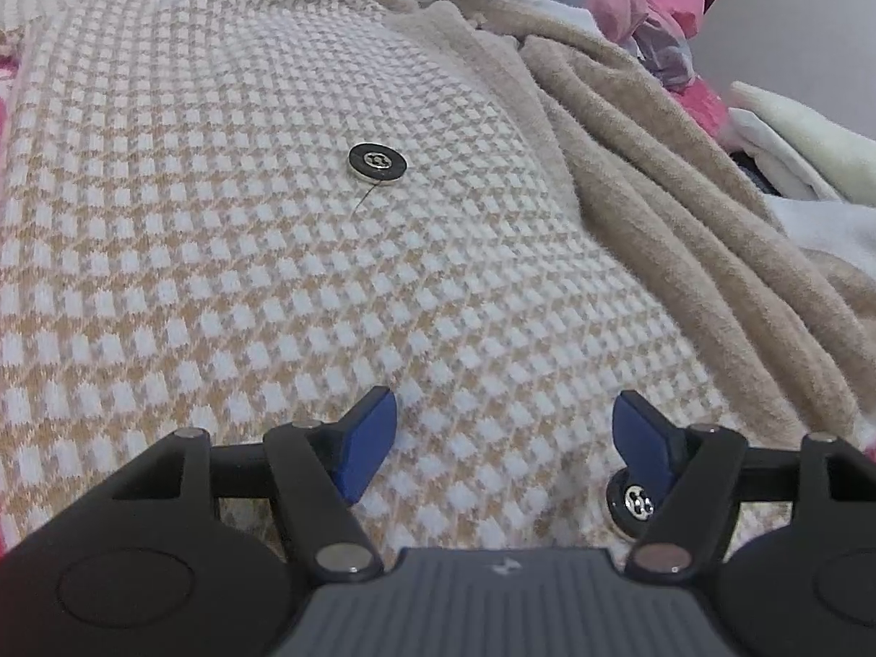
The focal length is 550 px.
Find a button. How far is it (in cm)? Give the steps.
Position in the image: (377, 164)
Edges: (349, 153), (404, 173)
Size in the image = sqrt((404 - 349)^2 + (173 - 153)^2) = 59 px
True size ≈ 2.7 cm
Depth = focal length * true size / size in the image = 550 * 2.7 / 59 = 25.2 cm
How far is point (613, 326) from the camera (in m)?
0.233
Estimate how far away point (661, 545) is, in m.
0.064
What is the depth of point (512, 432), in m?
0.173
